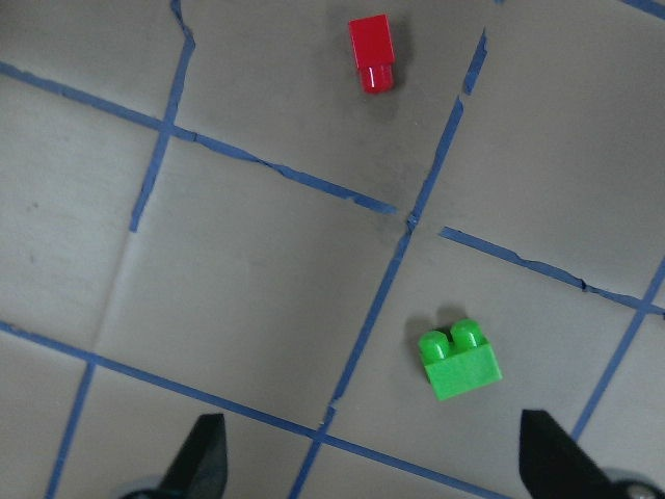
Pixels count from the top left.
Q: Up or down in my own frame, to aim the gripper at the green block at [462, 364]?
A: It's down.
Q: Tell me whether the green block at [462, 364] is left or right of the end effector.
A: Right, that's it.
